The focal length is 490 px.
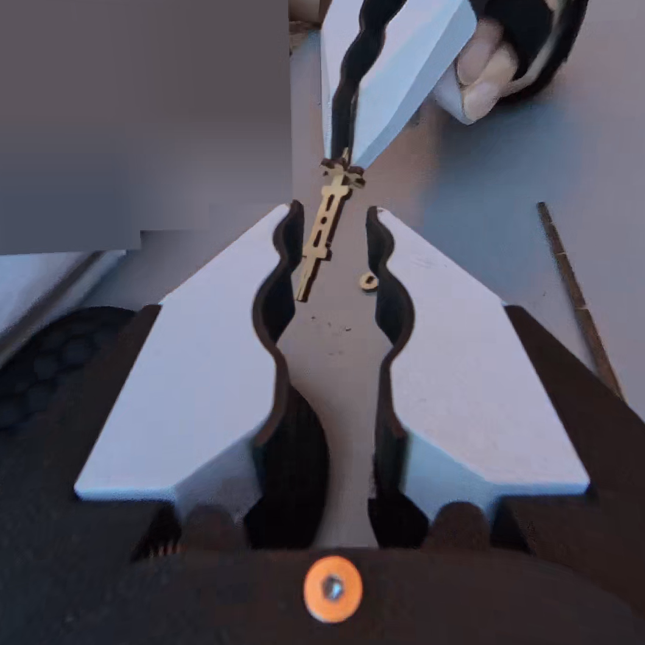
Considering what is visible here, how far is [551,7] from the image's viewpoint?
0.579 ft

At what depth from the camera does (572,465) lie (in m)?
0.068

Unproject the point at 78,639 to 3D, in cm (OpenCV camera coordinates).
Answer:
(-2.3, 2.9, 5.3)

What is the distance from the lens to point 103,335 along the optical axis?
0.238 metres

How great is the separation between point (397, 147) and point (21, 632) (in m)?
0.254

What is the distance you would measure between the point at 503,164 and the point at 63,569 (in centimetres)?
23.1

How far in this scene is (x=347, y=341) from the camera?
0.209m

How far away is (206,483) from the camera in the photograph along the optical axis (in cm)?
7.0

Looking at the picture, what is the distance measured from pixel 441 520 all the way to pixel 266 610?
2.2 centimetres

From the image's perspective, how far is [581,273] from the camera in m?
0.185

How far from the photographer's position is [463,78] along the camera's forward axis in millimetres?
169

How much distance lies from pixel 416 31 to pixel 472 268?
99 millimetres

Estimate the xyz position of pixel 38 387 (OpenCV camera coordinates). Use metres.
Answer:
(-0.128, 0.026, 0.236)

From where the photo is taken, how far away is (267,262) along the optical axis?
10.6 cm

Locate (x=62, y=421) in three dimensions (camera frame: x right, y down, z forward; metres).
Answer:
(-0.038, 0.013, 0.077)

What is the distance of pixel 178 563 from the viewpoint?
58 millimetres
